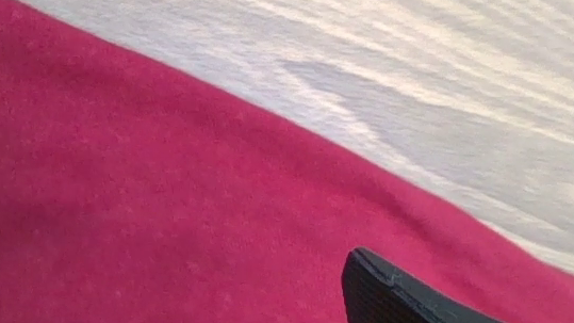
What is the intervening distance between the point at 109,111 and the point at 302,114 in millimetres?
77

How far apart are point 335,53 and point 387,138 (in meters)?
0.041

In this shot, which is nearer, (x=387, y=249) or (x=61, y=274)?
(x=61, y=274)

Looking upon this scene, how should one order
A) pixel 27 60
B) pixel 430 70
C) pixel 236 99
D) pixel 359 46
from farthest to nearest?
pixel 430 70
pixel 359 46
pixel 236 99
pixel 27 60

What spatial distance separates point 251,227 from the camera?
0.244m

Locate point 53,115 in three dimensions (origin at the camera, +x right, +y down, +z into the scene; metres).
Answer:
(-0.071, -0.014, 0.202)

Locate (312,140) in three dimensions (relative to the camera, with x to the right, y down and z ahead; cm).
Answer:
(0.8, -0.8, 25.9)

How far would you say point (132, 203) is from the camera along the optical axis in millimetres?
217

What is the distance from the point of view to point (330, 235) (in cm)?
26.6

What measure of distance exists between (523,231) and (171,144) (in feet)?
0.603

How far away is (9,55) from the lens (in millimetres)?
194

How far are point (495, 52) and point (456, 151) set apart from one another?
50 millimetres

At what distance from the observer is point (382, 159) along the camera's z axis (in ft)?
0.929

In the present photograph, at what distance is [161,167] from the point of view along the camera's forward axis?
8.79 inches

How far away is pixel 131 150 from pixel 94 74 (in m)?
0.027

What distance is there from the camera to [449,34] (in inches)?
11.98

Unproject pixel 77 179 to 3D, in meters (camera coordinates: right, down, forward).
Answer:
(-0.065, 0.006, 0.206)

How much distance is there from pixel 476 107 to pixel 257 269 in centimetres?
12.9

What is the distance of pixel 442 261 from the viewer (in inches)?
11.86

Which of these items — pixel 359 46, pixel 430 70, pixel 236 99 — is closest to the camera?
pixel 236 99

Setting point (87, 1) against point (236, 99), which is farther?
point (236, 99)

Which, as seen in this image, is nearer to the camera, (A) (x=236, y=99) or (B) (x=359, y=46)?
(A) (x=236, y=99)

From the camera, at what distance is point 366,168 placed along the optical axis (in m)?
0.275
